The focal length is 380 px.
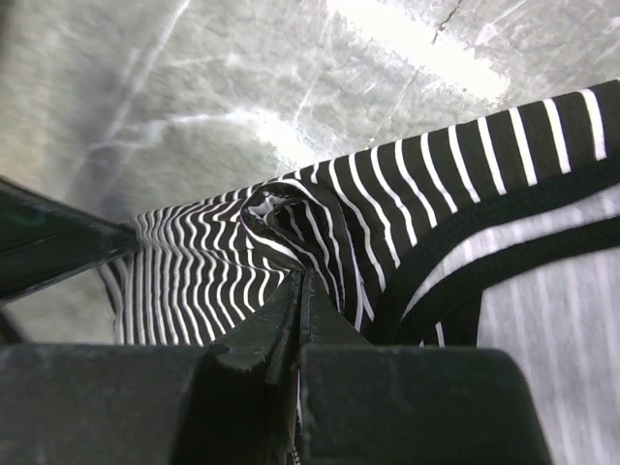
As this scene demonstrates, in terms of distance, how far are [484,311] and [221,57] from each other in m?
0.169

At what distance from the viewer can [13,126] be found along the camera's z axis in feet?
0.961

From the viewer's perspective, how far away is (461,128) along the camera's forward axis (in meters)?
0.141

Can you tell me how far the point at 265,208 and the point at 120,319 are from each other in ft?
0.517

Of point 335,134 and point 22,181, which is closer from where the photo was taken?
point 335,134

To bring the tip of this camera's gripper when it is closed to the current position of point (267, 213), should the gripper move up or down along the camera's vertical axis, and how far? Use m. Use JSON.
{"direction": "up", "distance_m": 0.026}

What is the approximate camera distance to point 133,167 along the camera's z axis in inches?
9.26

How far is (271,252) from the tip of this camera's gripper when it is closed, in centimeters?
2.9

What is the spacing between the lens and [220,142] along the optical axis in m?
0.199

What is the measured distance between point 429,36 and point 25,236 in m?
0.218

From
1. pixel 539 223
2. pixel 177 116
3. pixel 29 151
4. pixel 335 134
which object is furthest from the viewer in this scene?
pixel 29 151

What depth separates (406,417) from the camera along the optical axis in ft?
0.098

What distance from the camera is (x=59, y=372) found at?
0.032 meters

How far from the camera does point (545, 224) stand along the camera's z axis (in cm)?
13.4

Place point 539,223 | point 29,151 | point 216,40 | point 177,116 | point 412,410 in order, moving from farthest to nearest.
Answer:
point 29,151, point 177,116, point 216,40, point 539,223, point 412,410

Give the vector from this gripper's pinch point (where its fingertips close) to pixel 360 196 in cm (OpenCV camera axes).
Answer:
(2.4, -3.3, 1.3)

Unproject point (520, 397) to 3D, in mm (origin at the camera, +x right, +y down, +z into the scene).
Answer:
(16, 14, 31)

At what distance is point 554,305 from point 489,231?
0.036 metres

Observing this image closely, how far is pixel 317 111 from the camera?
0.170 meters

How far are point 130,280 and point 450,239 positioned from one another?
0.205 m

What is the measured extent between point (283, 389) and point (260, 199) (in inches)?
4.65

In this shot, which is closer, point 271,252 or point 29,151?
point 271,252

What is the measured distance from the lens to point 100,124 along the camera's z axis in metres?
0.243

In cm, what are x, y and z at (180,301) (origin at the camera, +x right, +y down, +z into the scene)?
(-8.1, 4.2, 22.5)

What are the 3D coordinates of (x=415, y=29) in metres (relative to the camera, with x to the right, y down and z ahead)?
(0.037, -0.077, 0.144)

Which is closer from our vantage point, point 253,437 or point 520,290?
point 253,437

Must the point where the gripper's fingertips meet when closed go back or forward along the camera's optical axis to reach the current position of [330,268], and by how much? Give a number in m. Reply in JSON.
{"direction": "forward", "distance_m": 0.020}
